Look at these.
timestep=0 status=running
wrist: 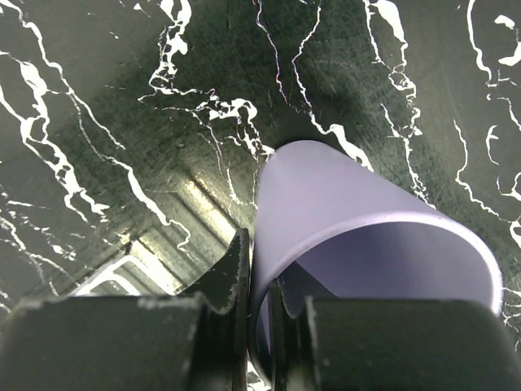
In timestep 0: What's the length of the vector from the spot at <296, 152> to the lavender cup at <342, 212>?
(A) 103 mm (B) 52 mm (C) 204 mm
A

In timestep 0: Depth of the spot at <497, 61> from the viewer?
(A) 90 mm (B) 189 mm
B

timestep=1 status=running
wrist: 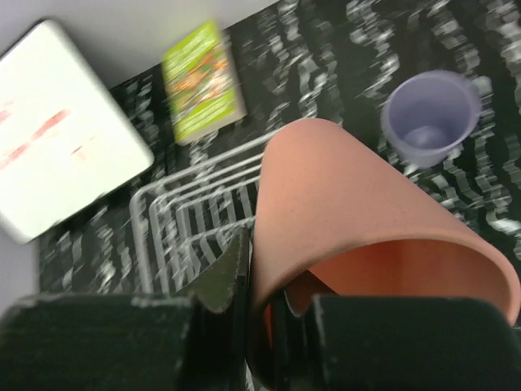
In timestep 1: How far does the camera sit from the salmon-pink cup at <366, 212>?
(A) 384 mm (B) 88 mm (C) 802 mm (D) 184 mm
B

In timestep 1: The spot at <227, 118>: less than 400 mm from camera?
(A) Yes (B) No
B

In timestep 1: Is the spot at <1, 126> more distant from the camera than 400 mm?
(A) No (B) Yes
B

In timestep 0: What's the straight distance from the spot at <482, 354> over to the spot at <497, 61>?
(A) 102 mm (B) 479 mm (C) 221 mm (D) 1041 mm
C

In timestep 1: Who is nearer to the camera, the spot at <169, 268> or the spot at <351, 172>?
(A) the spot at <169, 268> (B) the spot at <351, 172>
B

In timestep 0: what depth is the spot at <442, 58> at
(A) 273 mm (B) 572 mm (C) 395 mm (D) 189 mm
D

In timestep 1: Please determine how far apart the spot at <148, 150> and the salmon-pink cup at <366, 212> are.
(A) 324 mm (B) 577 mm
B

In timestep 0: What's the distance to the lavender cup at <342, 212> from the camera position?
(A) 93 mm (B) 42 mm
A

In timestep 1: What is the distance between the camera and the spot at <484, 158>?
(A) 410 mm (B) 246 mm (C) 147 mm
A

